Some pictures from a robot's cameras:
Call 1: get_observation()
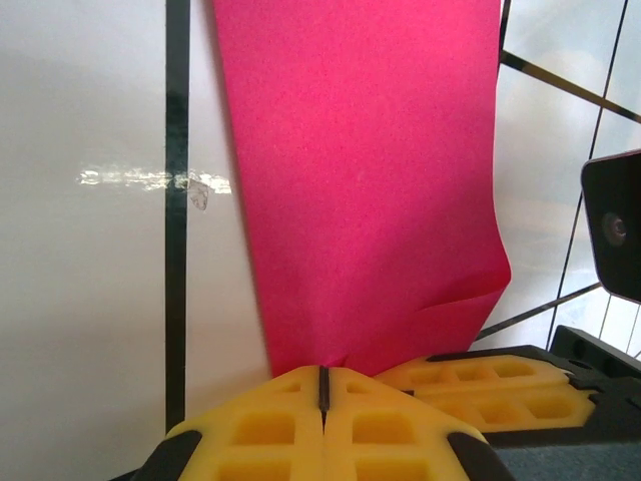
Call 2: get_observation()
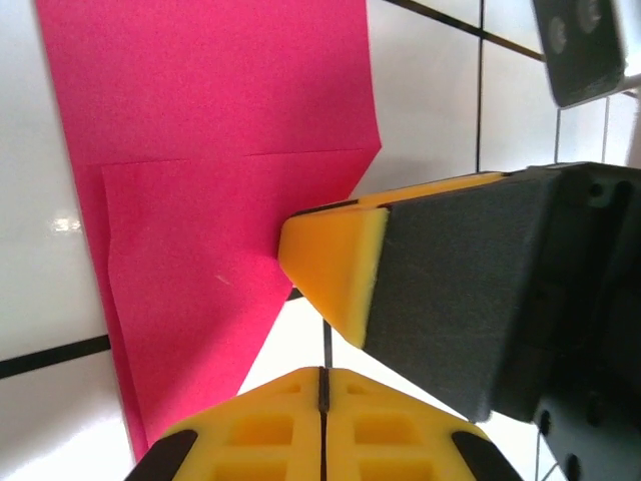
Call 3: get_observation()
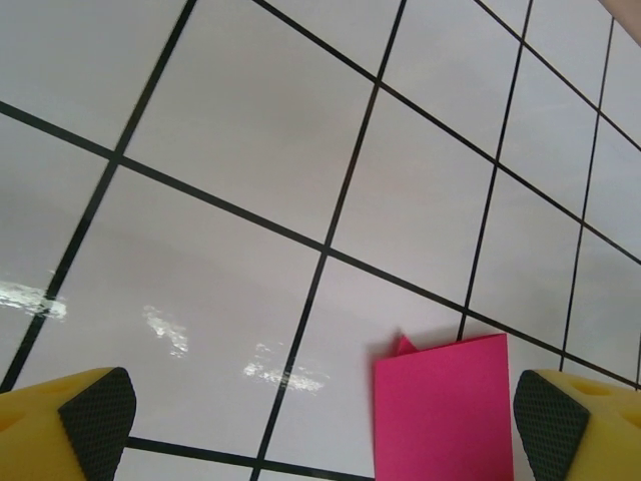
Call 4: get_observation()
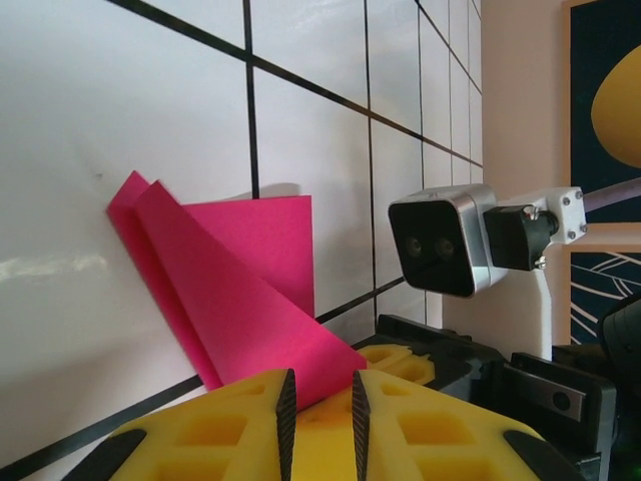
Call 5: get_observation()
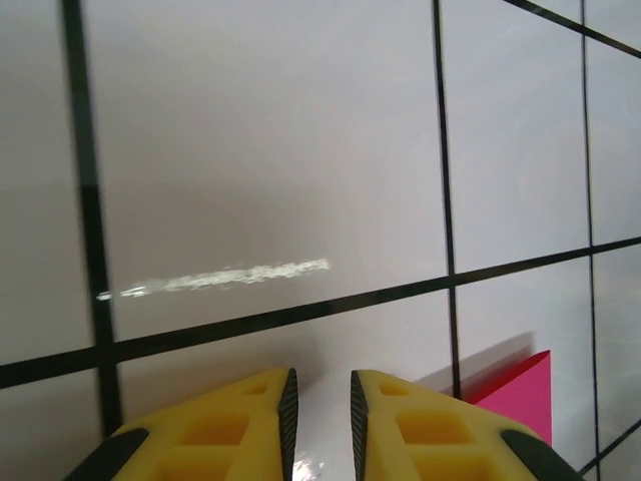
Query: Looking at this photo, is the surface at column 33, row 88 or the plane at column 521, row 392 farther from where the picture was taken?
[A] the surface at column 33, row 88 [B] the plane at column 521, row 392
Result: [B] the plane at column 521, row 392
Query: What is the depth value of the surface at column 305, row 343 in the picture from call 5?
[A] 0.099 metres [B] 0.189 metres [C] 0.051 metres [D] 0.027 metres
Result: [A] 0.099 metres
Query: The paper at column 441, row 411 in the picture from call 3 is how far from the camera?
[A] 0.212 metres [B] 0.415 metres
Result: [A] 0.212 metres
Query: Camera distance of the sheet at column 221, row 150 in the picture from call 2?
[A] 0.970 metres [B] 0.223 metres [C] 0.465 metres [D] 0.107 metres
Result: [D] 0.107 metres
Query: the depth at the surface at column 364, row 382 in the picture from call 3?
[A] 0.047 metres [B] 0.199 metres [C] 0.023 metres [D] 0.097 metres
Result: [B] 0.199 metres
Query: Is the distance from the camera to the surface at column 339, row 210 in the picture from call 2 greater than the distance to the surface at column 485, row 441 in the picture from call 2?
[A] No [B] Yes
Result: [B] Yes
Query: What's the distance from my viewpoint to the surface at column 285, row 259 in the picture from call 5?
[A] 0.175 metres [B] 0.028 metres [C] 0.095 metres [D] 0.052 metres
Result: [C] 0.095 metres
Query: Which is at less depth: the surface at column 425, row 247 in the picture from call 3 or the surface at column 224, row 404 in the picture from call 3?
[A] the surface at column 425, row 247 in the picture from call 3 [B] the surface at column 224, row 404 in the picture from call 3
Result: [B] the surface at column 224, row 404 in the picture from call 3
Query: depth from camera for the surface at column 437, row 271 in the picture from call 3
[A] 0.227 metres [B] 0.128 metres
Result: [A] 0.227 metres
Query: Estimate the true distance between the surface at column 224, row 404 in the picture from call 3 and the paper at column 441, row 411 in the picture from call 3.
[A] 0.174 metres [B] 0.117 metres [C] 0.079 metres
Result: [B] 0.117 metres
